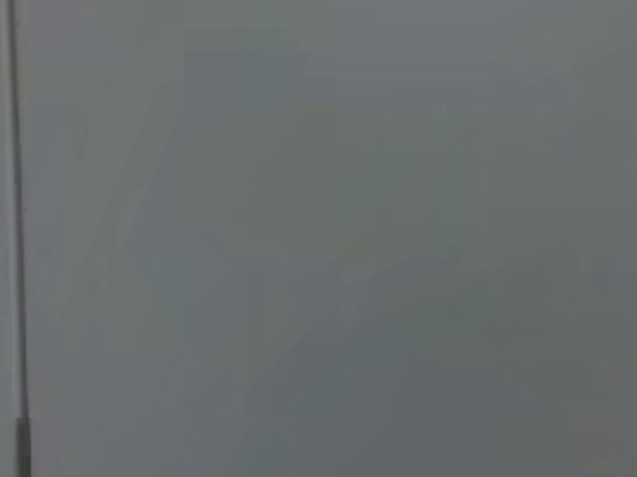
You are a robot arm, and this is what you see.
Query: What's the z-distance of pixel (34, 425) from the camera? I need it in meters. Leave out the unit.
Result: 0.449
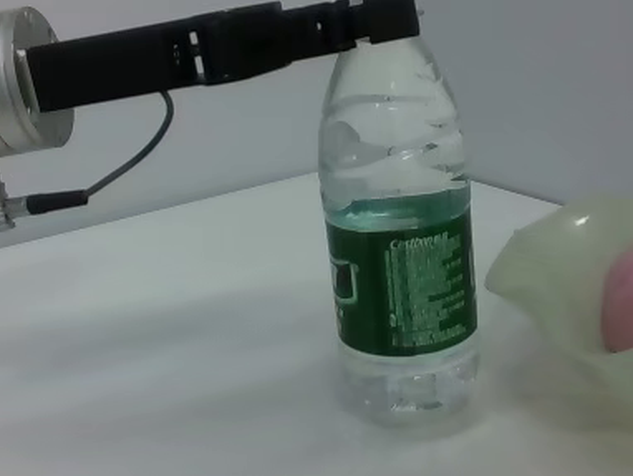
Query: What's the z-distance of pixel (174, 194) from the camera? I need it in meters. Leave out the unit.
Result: 0.826
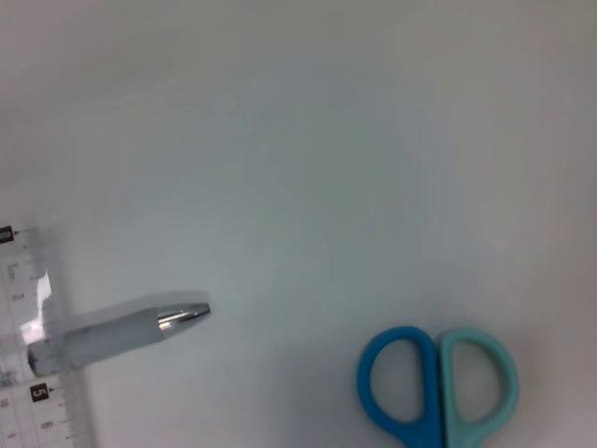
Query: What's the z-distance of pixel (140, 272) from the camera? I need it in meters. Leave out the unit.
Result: 0.190
